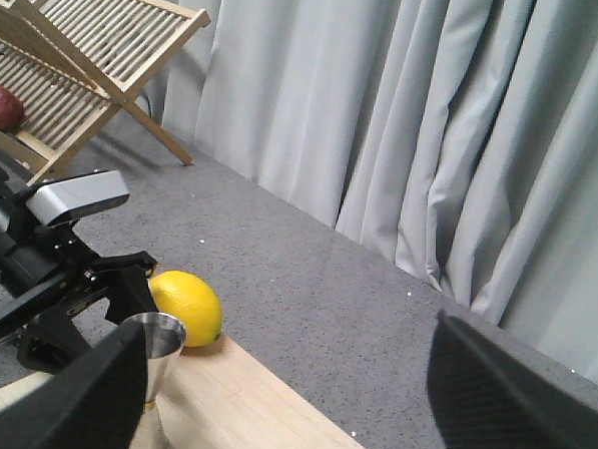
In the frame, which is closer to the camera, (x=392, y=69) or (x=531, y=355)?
(x=531, y=355)

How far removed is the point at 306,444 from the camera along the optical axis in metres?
0.42

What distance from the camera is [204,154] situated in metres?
0.99

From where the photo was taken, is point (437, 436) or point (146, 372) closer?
point (146, 372)

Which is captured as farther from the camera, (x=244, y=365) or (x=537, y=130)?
(x=537, y=130)

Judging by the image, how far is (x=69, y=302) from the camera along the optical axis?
1.210ft

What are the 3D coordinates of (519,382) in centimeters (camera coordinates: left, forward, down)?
(-3.7, 8.4, 2.7)

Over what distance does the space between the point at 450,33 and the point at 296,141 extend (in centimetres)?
32.2

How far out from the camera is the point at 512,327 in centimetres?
67.1

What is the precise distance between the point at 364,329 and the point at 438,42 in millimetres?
372

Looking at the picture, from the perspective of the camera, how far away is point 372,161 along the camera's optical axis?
728 mm

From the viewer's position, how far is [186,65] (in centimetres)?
95.3

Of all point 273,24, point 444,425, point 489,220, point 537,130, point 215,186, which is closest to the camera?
point 444,425

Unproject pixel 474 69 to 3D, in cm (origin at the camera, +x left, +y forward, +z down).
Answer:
(-21.6, 60.9, -19.1)

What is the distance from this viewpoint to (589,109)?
0.53m

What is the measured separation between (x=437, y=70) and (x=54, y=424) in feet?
2.06

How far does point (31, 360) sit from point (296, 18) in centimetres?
65.2

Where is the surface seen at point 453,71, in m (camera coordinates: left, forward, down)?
(-0.190, 0.607, -0.188)

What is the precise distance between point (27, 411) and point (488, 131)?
2.018 feet

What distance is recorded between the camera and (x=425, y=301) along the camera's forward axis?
0.68 m

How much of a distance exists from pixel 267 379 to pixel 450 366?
1.287 ft

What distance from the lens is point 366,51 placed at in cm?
71.5

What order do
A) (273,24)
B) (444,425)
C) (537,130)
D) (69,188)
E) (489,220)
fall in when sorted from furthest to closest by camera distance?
1. (273,24)
2. (489,220)
3. (537,130)
4. (69,188)
5. (444,425)
